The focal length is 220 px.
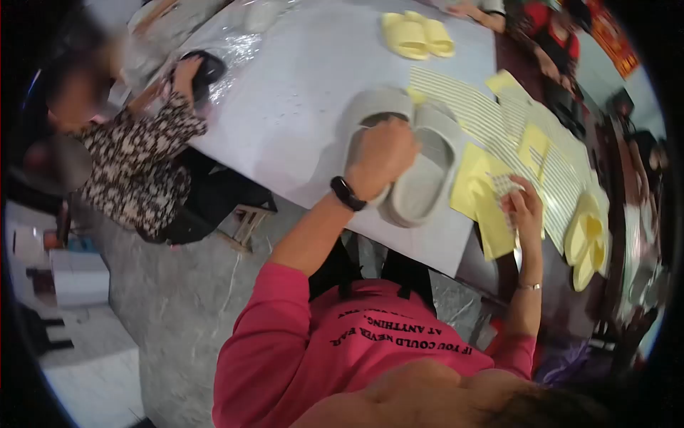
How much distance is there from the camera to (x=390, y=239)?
35.5 centimetres

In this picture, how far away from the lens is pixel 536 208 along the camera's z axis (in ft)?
0.867

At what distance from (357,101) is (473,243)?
349mm

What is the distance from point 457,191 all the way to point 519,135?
280mm

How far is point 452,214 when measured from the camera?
351 millimetres

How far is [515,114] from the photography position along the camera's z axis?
0.395 m

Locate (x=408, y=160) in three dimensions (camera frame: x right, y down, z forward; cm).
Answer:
(10.0, -8.6, 31.7)

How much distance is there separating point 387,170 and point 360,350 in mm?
231

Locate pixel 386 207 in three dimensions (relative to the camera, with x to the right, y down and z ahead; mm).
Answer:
(73, -16, 355)

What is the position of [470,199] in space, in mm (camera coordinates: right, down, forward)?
(237, -32, 355)

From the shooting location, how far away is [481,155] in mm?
371

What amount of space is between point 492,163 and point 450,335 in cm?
34.0

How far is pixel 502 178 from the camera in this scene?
36.3 cm

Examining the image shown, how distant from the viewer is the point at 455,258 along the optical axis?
0.345 meters

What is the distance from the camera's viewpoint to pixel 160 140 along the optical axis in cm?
29.6

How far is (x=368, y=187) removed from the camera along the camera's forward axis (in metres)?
0.288

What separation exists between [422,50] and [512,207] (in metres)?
0.424
